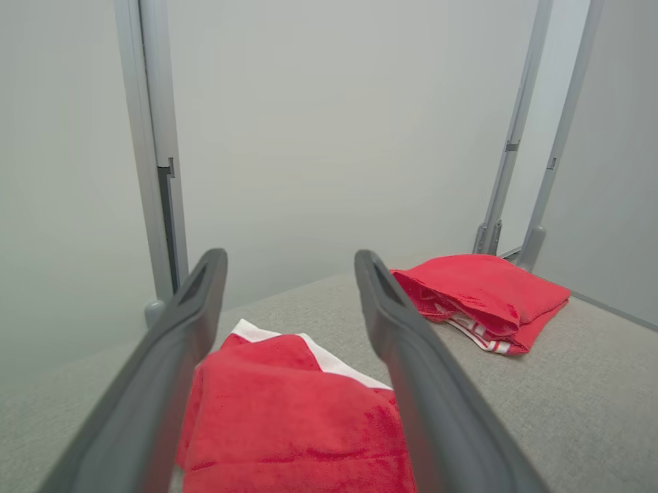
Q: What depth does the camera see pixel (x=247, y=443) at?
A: 16.6 cm
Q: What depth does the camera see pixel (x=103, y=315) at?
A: 55.9 cm
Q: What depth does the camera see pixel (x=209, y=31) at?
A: 50.3 cm
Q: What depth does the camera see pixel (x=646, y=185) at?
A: 98.0 cm
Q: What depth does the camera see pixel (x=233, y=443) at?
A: 16.7 cm
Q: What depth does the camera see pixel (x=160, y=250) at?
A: 58.6 cm
